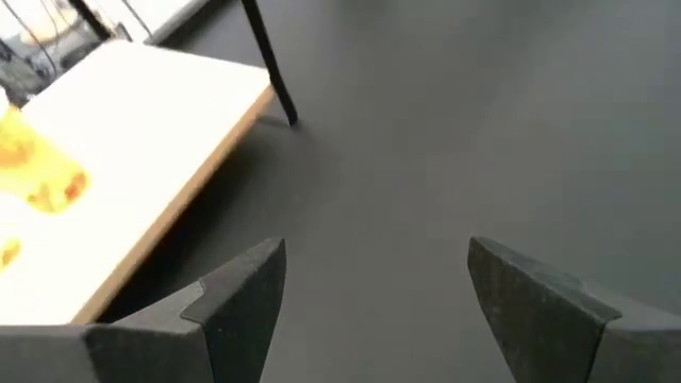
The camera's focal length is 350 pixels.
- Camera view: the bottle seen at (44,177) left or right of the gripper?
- Compared with the jaws, the bottle seen at (44,177) is off to the left.
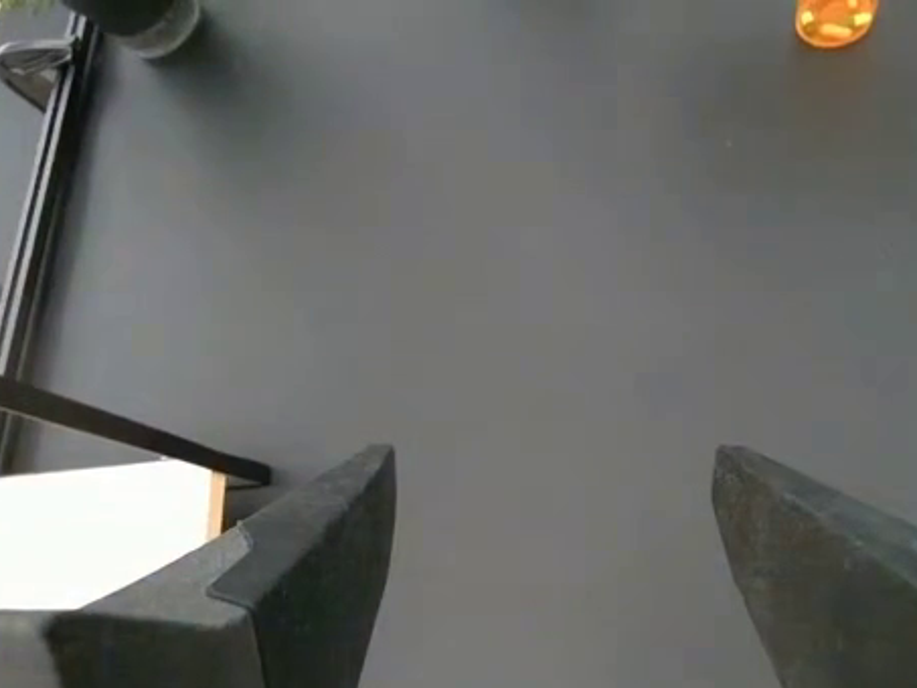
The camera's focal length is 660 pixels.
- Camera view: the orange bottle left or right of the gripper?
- Compared with the jaws, the orange bottle is off to the right.
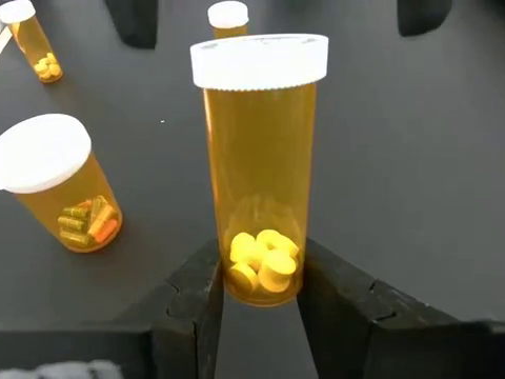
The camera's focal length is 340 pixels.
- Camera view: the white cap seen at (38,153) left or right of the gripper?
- Compared with the jaws, the white cap seen at (38,153) is off to the left.
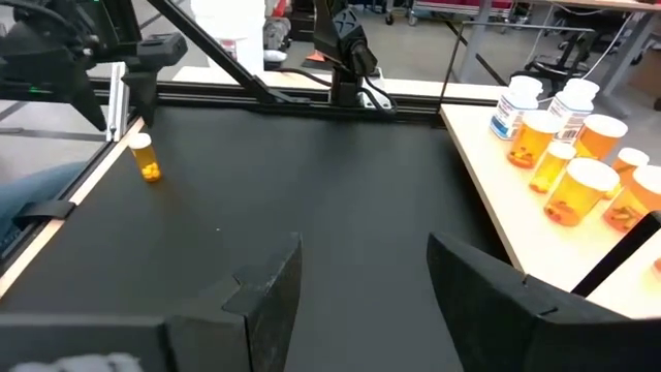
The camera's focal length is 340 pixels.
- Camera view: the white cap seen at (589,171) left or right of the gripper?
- Compared with the jaws, the white cap seen at (589,171) is off to the right.
